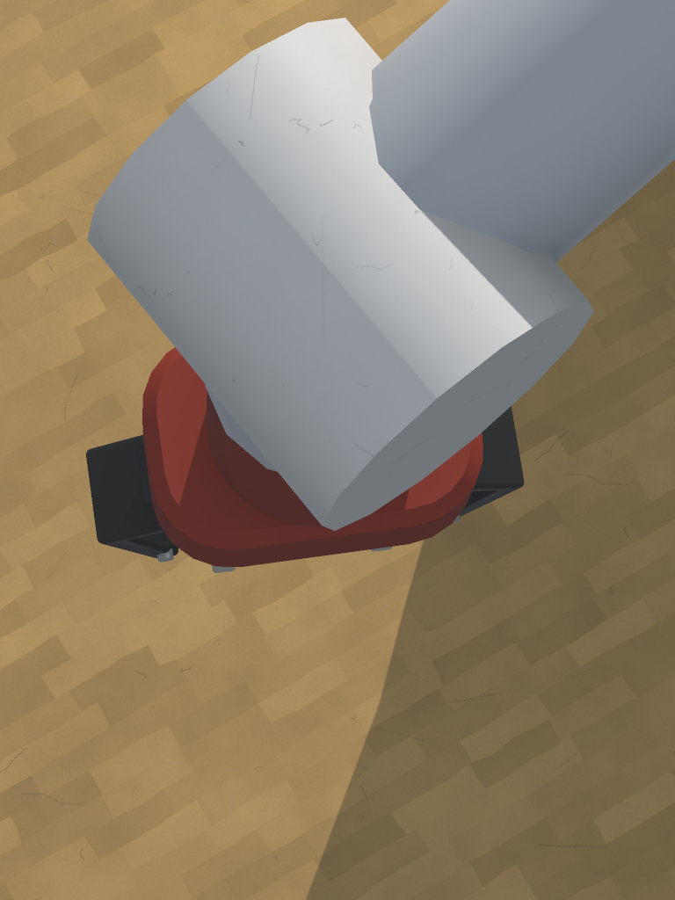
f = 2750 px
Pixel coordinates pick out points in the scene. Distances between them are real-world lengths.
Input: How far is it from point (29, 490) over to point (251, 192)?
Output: 655 mm.
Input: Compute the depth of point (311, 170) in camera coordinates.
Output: 565 mm.
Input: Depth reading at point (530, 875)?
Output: 1168 mm.
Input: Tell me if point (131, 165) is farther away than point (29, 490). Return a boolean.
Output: False
